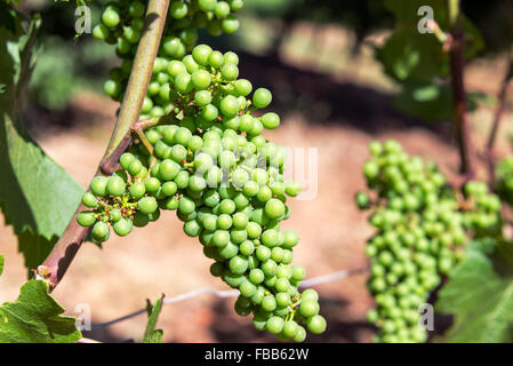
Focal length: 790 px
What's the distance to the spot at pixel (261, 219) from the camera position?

13.3 inches

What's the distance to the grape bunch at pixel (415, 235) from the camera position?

20.3 inches

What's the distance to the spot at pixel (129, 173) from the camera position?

13.0 inches

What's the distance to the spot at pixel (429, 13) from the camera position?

21.2 inches

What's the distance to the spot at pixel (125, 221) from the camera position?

12.9 inches

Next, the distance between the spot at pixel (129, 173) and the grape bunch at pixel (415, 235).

9.6 inches

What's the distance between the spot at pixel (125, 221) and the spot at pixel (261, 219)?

2.3 inches

